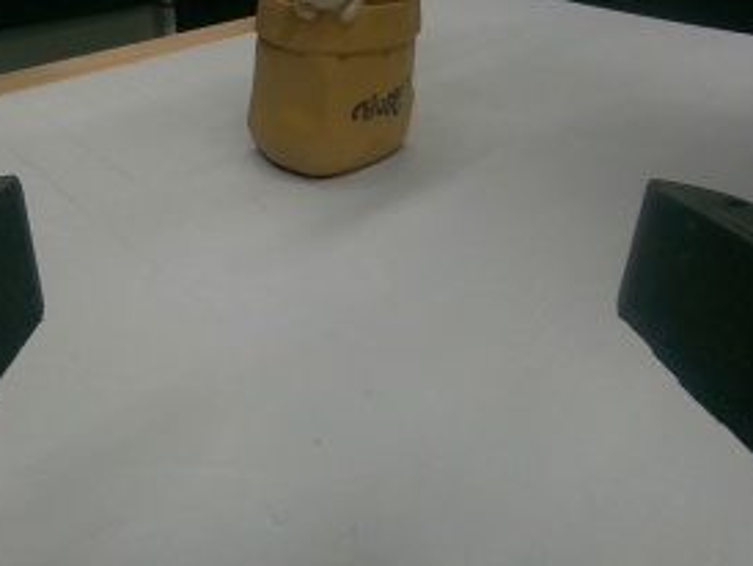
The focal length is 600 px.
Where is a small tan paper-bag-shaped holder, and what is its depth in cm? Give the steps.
Location: (331, 111)
Endpoints: (325, 173), (338, 14)
Size in the image = sqrt((338 - 325)^2 + (173 - 14)^2) = 160 px
Real size ≈ 7.0 cm
Distance = focal length * real size / size in the image = 600 * 7.0 / 160 = 26.2 cm
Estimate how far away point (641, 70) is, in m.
0.41
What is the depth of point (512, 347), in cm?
19.5
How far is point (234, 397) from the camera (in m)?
0.18
